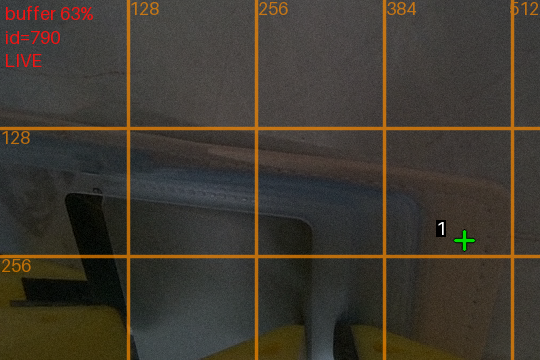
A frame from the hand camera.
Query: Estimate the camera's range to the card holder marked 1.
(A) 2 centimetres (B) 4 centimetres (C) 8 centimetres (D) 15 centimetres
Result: (C)
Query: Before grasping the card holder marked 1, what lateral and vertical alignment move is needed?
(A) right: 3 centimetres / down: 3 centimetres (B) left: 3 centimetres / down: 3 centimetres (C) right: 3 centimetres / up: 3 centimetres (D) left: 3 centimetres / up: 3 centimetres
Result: (C)
